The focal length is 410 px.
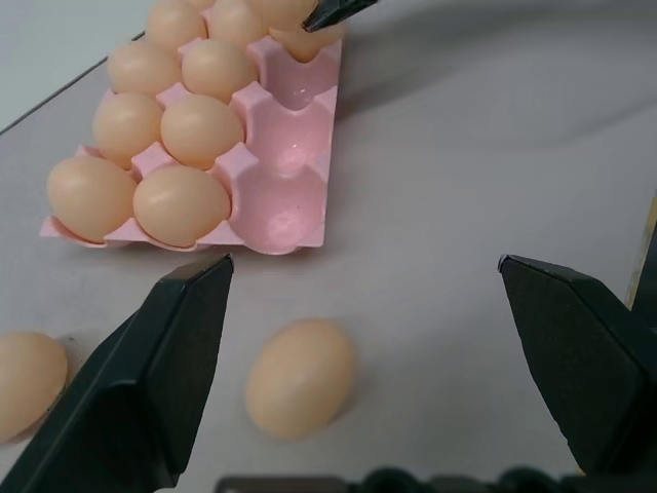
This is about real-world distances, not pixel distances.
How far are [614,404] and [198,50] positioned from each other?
0.771ft

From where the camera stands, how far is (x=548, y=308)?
3.22 inches

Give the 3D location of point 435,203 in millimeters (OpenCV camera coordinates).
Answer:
(56, -24, 213)

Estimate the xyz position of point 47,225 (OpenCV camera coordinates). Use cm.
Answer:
(-13.3, -1.1, 18.8)

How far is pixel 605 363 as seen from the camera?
6.5cm

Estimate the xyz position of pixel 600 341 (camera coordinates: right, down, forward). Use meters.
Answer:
(0.045, 0.015, 0.066)

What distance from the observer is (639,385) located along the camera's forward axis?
0.190ft

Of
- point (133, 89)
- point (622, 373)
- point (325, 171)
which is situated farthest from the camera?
point (133, 89)

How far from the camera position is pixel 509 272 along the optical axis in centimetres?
9.9

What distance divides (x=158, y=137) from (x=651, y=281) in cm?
24.6

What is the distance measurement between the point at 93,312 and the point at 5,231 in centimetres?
8.4

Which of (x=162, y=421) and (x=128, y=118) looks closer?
(x=162, y=421)

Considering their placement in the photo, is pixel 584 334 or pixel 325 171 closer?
pixel 584 334

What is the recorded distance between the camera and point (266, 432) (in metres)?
0.16

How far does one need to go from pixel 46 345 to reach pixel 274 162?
13.8 centimetres

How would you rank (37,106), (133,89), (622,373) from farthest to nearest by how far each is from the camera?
(37,106) → (133,89) → (622,373)

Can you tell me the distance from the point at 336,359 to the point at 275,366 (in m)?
0.02

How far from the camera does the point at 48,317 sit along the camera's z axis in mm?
193

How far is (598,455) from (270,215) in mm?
171

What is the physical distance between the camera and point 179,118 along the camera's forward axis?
7.68 inches

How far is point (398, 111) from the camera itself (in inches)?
10.04

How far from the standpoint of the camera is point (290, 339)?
149 mm
